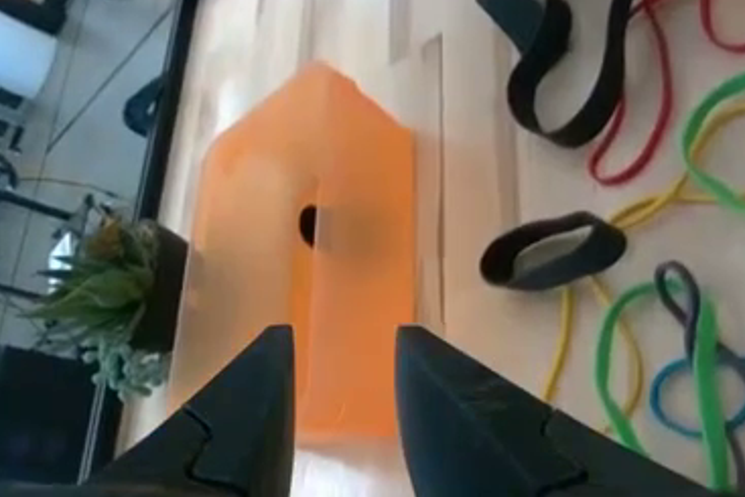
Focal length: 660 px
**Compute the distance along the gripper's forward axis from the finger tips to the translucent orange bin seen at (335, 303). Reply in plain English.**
The forward distance from the fingertips along the approach axis to the translucent orange bin seen at (335, 303) is 6.3 inches.

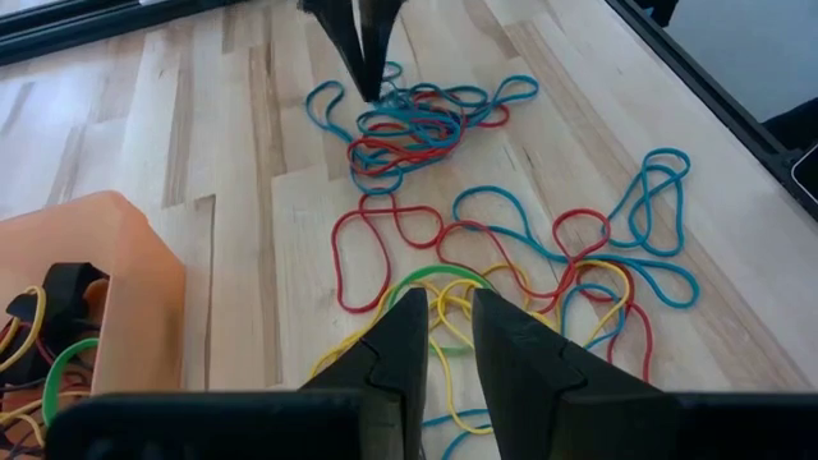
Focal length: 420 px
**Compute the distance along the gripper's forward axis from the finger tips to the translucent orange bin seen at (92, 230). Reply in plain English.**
The forward distance from the fingertips along the approach axis to the translucent orange bin seen at (92, 230) is 5.3 inches.

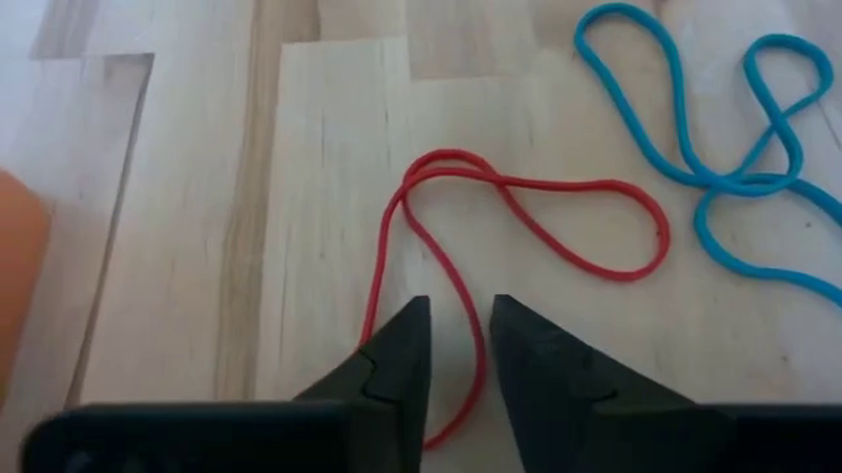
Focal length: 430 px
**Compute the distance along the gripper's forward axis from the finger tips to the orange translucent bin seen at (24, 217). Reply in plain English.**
The forward distance from the fingertips along the approach axis to the orange translucent bin seen at (24, 217) is 0.4 inches.

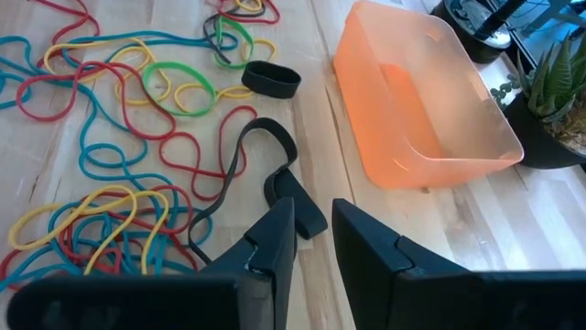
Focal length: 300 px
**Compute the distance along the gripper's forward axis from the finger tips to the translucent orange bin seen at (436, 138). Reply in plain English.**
The forward distance from the fingertips along the approach axis to the translucent orange bin seen at (436, 138) is 8.8 inches.

